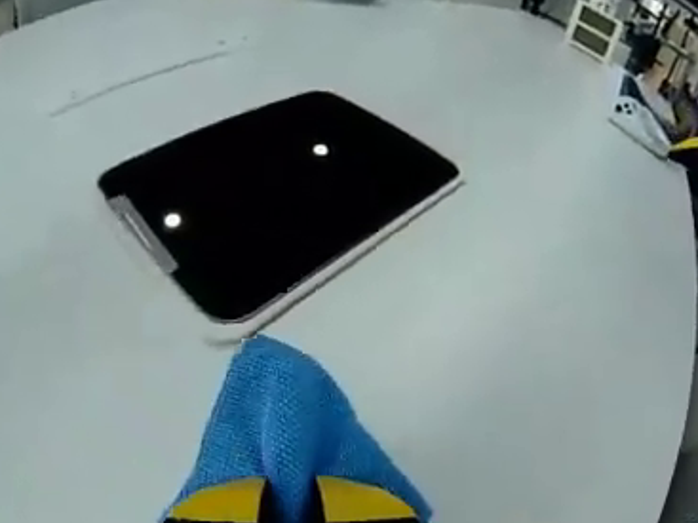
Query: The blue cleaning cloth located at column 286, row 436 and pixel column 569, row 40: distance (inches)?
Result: 60.3 inches
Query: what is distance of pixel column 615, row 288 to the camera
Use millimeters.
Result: 271 millimeters
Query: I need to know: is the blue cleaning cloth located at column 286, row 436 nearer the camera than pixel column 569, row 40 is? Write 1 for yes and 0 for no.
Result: 1
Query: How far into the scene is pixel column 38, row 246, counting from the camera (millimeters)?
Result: 196 millimeters
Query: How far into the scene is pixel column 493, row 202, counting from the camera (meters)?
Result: 0.299 meters
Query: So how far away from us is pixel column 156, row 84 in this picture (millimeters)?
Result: 347 millimeters
